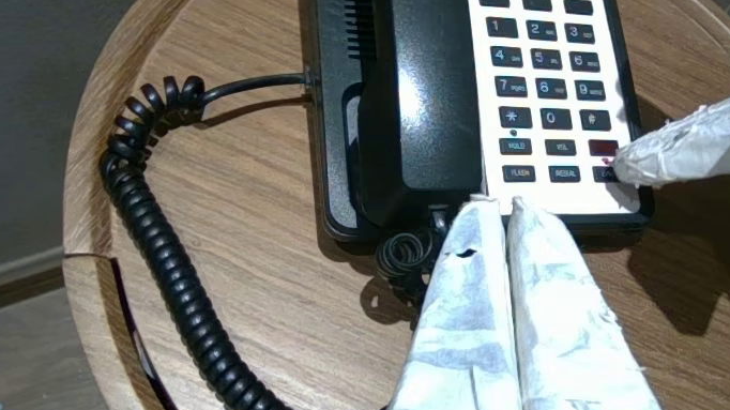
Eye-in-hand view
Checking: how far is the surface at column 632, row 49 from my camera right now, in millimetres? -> Approximately 390 millimetres.
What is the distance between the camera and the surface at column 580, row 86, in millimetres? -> Its depth is about 317 millimetres.
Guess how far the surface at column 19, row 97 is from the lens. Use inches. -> Its depth is about 22.8 inches.
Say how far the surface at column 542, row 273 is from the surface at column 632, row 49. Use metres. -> It's about 0.332 metres.
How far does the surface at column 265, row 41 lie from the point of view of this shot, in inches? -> Somewhere near 14.0 inches.
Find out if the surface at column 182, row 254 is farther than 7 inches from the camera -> Yes.
